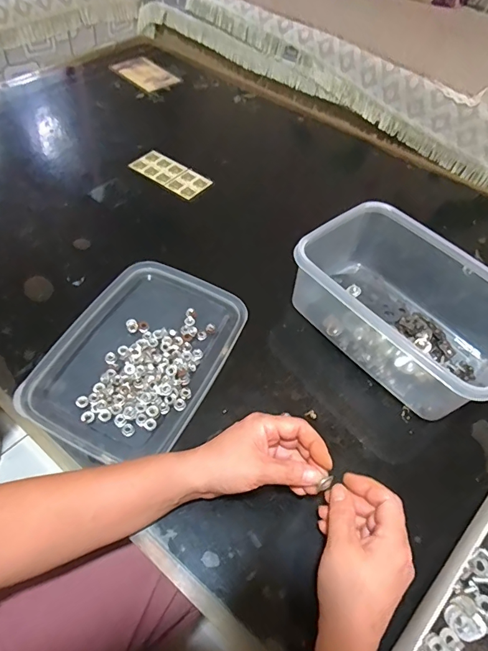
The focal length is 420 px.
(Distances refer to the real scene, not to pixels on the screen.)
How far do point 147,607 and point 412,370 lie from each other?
35.9cm

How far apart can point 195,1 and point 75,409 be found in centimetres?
141.4

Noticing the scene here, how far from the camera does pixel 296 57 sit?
1.234m

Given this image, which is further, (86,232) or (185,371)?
(86,232)

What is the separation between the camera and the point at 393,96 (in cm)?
114.5

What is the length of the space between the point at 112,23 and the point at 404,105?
3.106 feet

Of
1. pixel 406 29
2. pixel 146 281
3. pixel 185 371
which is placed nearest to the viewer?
pixel 185 371

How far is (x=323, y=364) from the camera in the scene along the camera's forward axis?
493 mm

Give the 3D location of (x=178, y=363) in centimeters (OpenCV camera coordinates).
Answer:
(-7.3, 4.2, 45.2)

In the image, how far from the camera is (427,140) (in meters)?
1.152

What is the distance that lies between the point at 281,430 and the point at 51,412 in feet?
0.741

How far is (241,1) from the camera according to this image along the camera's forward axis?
1265 mm

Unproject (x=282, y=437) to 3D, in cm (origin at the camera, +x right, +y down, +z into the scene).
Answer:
(3.3, 10.0, 37.0)

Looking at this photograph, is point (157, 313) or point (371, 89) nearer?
point (157, 313)

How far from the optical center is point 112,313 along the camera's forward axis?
0.481 meters

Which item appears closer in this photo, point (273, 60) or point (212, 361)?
point (212, 361)

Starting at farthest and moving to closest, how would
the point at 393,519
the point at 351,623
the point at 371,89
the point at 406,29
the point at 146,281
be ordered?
the point at 406,29
the point at 371,89
the point at 146,281
the point at 393,519
the point at 351,623

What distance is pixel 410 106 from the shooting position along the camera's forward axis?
112.9 centimetres

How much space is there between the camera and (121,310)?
0.485 meters

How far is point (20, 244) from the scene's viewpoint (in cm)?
52.7

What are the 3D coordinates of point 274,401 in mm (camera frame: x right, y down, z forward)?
(32, 84, 454)

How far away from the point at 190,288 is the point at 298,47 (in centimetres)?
103.7

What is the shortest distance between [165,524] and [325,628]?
0.150 metres
